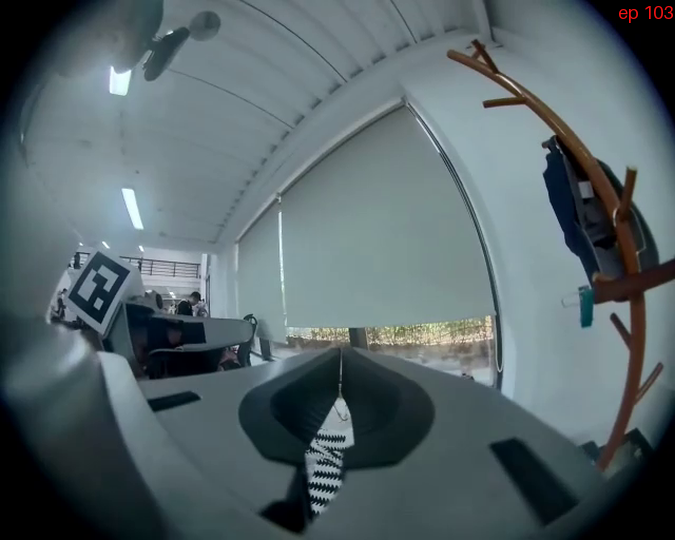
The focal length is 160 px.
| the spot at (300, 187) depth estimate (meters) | 1.61 |
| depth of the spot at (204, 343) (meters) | 0.11 |
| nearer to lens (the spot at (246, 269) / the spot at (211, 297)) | spot at (246, 269) |
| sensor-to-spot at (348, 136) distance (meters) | 1.20 |
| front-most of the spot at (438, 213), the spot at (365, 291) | spot at (438, 213) |
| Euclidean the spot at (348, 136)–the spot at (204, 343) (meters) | 1.71 |
